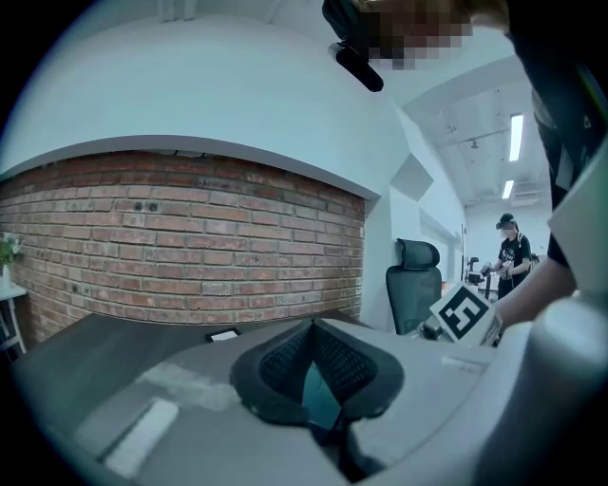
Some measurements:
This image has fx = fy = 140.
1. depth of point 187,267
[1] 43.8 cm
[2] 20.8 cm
[1]
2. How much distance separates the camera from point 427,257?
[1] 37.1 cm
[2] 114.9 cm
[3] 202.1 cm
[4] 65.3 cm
[4]
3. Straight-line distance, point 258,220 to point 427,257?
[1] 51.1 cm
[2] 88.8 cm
[2]
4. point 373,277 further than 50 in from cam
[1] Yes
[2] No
[2]
